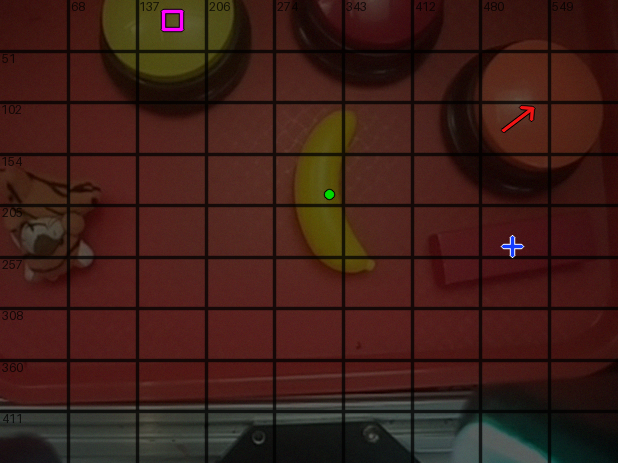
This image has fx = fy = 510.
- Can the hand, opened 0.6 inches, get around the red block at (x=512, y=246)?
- No.
